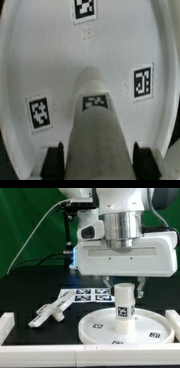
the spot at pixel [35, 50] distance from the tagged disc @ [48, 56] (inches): 0.5
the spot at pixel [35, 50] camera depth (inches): 5.6
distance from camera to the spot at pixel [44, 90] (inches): 5.9
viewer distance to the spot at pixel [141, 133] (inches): 6.8
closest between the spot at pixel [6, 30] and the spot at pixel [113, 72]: spot at pixel [6, 30]
